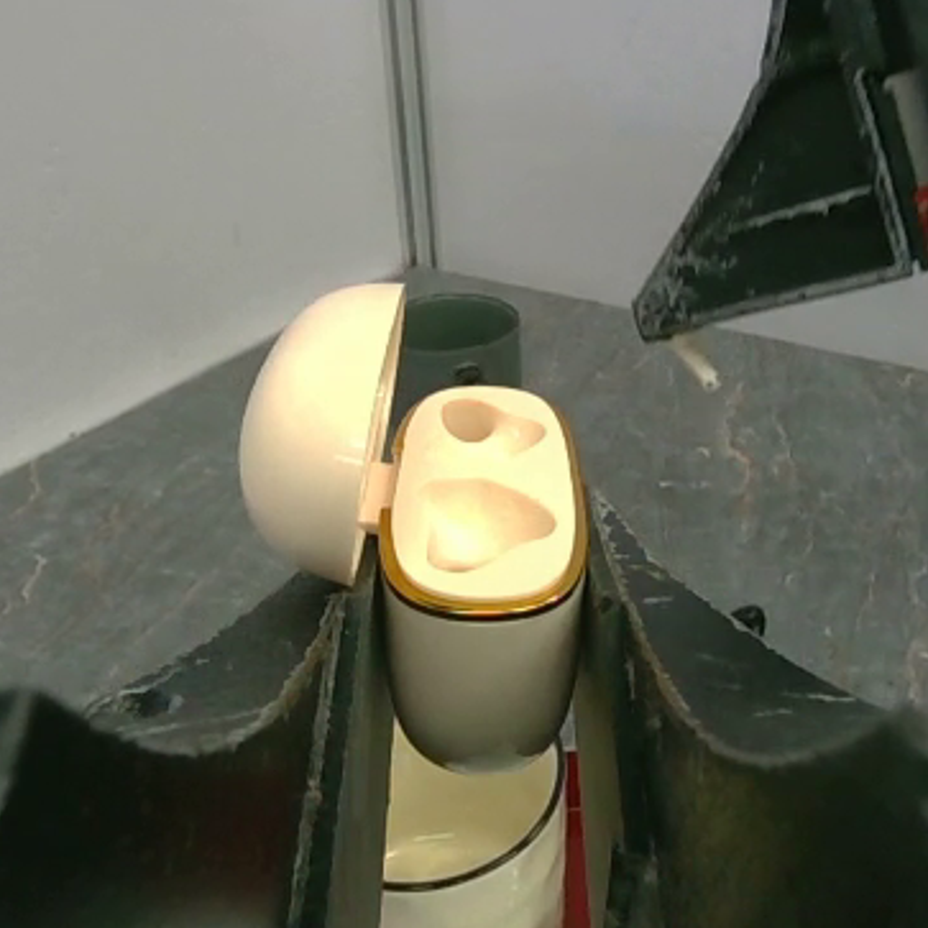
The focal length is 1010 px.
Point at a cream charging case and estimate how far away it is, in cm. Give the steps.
Pixel: (474, 507)
Endpoints: (296, 319), (569, 693)
Span in pixels = sqrt((569 - 296)**2 + (693 - 319)**2) = 463 px
Actual span ~ 5.1 cm
Depth = focal length * actual span / span in pixels = 1010 * 5.1 / 463 = 11.1 cm
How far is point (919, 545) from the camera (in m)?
0.547
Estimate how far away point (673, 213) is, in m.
0.844
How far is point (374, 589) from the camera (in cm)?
10.7
